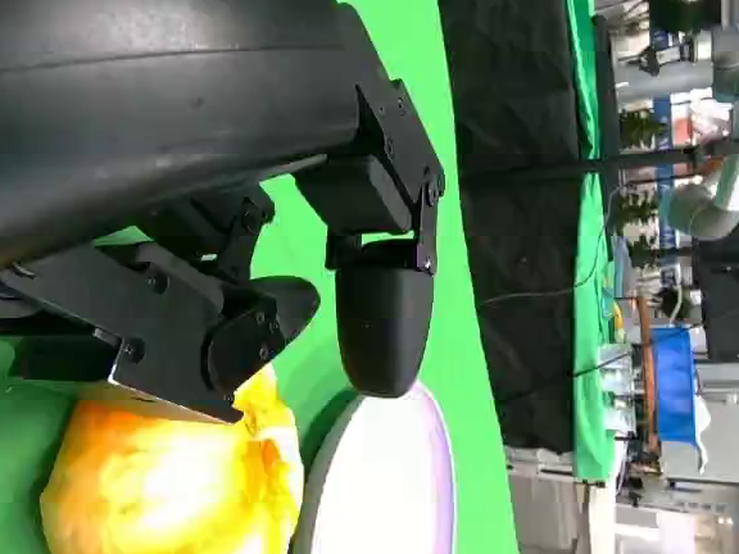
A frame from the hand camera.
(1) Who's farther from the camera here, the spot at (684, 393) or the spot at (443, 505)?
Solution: spot at (684, 393)
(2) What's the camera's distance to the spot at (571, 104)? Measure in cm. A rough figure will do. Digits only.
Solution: 86
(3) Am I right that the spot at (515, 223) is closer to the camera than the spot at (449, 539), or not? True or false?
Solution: False
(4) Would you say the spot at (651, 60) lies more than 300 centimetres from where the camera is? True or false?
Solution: False
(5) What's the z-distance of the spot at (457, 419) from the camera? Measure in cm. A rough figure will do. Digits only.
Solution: 49
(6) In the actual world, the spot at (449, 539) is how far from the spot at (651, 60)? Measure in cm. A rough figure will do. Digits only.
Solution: 150
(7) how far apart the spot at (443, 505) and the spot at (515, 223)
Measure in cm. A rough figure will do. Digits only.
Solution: 67
